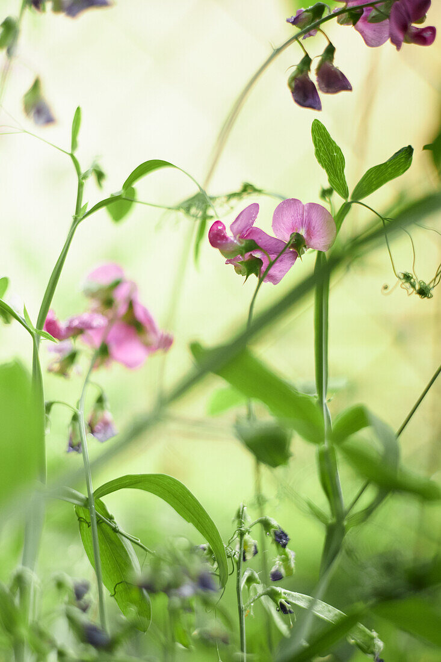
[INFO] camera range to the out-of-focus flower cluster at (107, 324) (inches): 13.7
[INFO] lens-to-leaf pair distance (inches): 11.8
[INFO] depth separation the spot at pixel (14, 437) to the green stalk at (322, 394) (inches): 3.7
